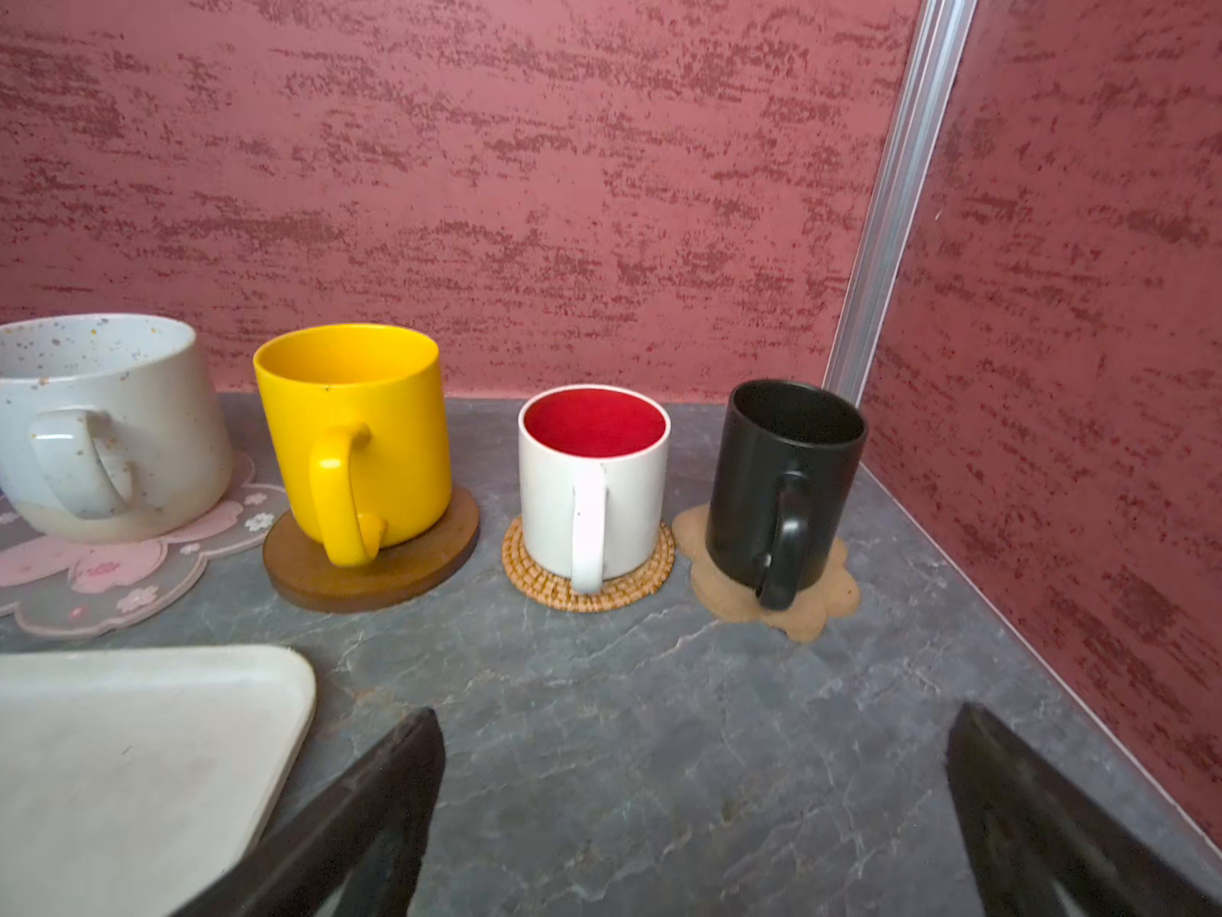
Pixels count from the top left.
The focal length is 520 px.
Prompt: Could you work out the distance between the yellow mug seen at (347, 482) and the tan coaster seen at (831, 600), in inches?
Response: ~10.3 in

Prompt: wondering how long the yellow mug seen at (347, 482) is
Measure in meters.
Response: ~0.119 m

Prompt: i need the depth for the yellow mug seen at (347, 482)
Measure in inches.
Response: ~8.8 in

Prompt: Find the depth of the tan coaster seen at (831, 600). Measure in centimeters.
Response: ~31.2 cm

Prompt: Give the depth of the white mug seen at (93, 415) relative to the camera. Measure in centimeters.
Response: ~23.9 cm

